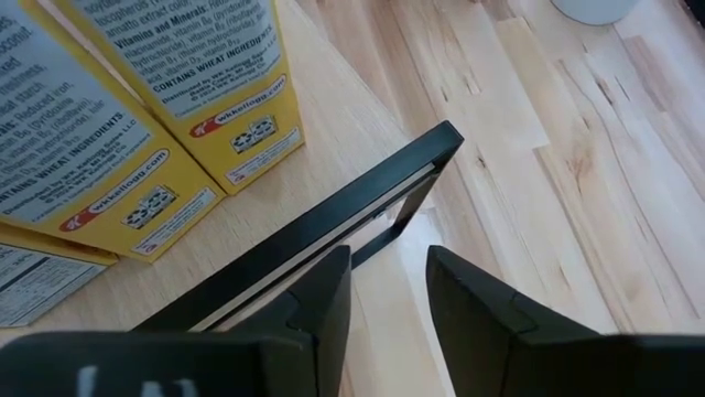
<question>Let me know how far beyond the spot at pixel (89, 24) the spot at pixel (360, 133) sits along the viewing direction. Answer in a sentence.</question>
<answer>The spot at pixel (360, 133) sits 108 millimetres further back.</answer>
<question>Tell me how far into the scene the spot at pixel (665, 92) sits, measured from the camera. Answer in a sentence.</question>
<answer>I'd estimate 374 millimetres.</answer>
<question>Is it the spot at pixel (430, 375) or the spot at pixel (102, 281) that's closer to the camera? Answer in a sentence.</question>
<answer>The spot at pixel (102, 281) is closer.</answer>
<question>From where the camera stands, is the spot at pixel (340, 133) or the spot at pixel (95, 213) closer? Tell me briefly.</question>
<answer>The spot at pixel (95, 213).</answer>
